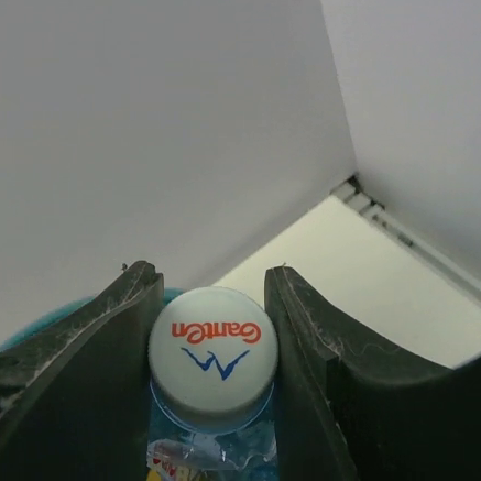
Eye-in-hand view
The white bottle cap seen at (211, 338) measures 28 mm across.
